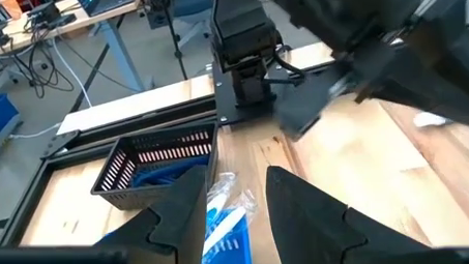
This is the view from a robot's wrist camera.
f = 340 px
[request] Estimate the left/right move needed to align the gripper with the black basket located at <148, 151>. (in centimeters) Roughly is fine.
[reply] Close to 10 cm left.
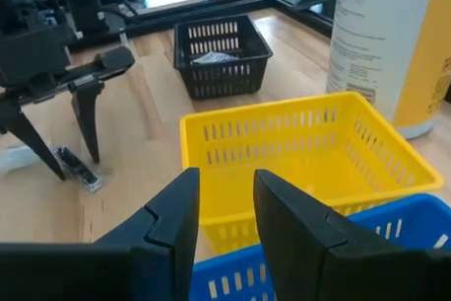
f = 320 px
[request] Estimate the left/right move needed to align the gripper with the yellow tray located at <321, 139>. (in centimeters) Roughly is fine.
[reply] Close to 10 cm right.
